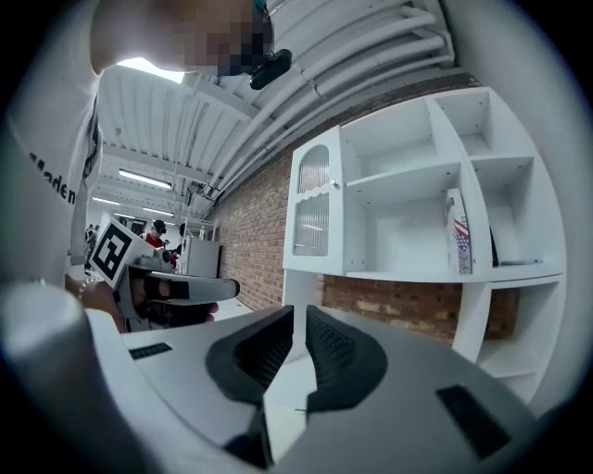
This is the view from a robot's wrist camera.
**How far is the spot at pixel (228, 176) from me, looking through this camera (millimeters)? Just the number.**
1941

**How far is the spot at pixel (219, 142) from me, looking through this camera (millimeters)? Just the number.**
1689

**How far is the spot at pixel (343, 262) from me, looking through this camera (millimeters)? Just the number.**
429

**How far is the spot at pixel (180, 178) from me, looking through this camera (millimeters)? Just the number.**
2513

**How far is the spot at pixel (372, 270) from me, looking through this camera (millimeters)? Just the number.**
582

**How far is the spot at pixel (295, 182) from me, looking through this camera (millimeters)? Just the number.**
663

